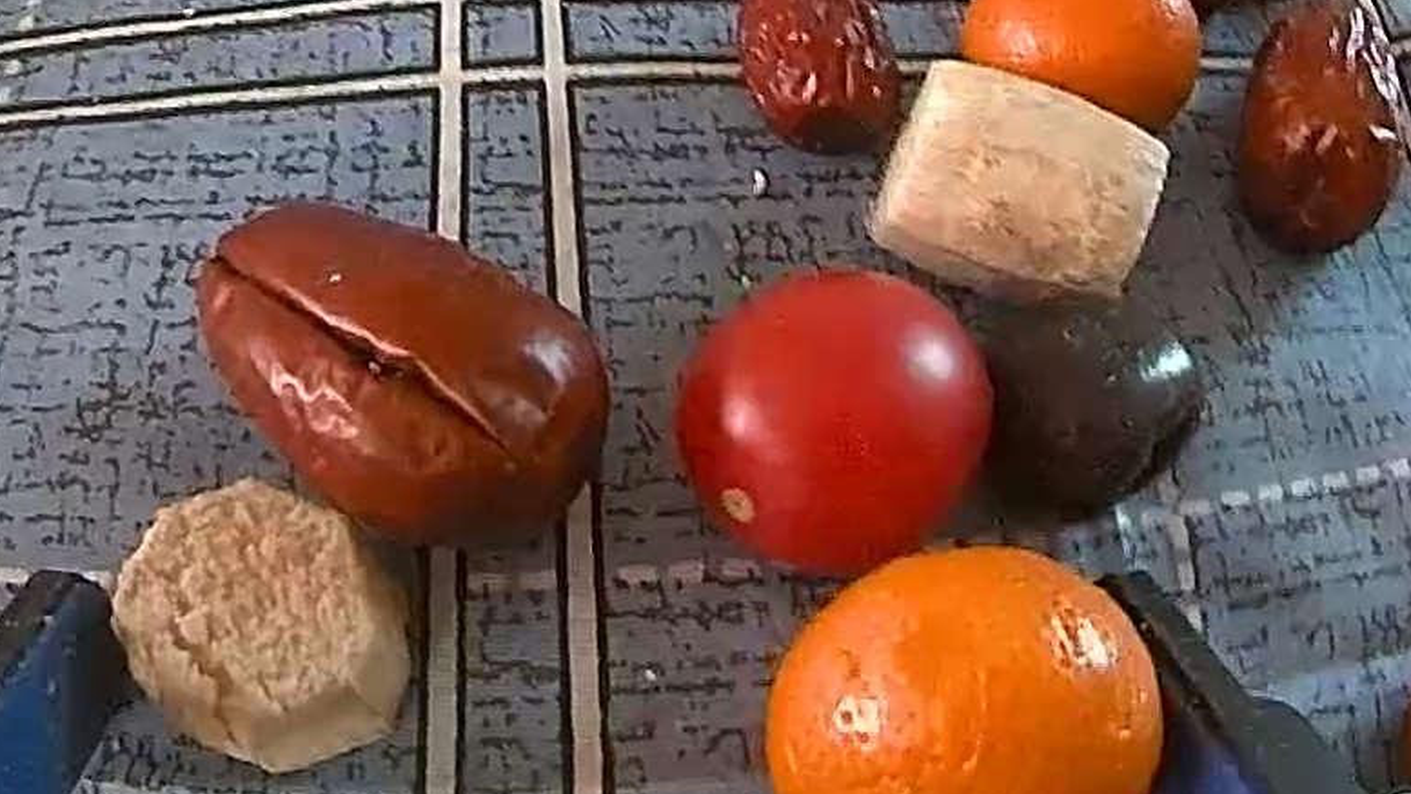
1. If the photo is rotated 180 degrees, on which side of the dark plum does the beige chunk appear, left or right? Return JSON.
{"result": "right"}
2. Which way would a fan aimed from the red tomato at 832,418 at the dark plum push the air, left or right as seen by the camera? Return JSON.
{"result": "right"}
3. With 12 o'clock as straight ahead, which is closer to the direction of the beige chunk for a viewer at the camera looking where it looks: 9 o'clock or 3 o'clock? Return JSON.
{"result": "9 o'clock"}
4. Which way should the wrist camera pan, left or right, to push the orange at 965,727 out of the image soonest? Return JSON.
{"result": "left"}
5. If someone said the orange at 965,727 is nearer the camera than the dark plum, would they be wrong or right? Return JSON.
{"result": "right"}
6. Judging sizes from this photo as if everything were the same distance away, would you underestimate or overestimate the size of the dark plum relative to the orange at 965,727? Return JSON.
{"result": "underestimate"}
